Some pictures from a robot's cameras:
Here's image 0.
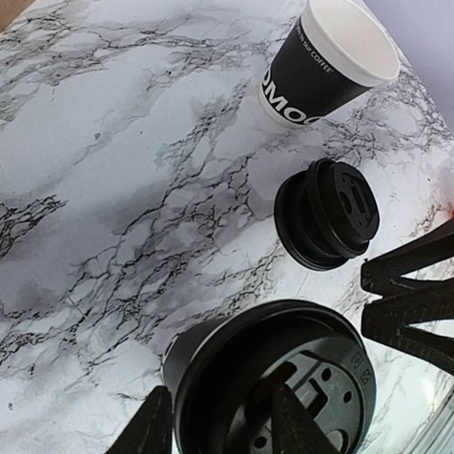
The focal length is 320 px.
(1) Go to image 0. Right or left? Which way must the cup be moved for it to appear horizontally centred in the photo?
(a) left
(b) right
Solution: a
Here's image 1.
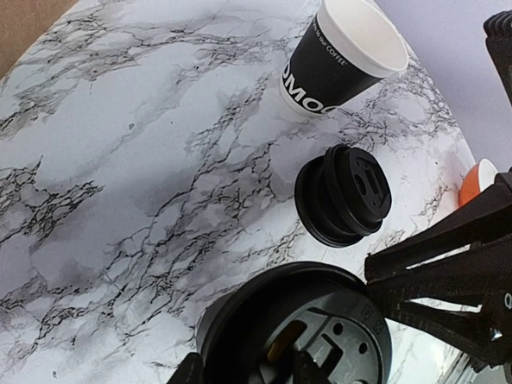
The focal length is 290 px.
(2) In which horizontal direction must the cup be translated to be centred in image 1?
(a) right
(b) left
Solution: b
